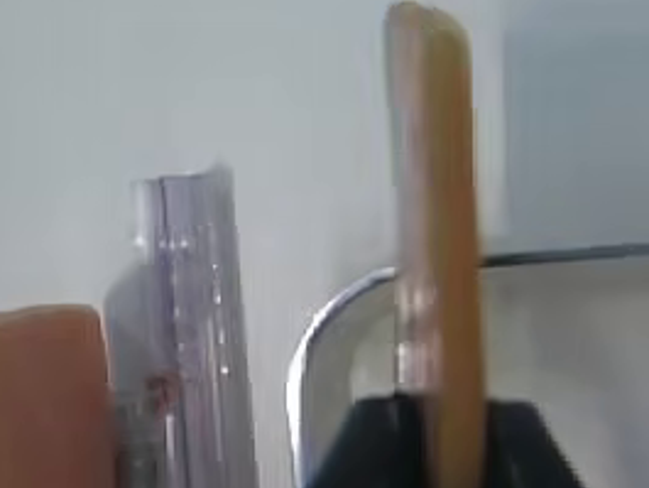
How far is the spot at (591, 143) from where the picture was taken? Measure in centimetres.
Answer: 27.2 centimetres.
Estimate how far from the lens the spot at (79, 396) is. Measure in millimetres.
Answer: 263 millimetres.
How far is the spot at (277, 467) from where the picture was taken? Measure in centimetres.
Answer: 28.5 centimetres.
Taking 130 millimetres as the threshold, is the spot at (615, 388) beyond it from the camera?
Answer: Yes.
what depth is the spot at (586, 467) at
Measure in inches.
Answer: 10.9 inches.
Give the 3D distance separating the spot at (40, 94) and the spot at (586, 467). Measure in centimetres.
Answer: 15.4 centimetres.
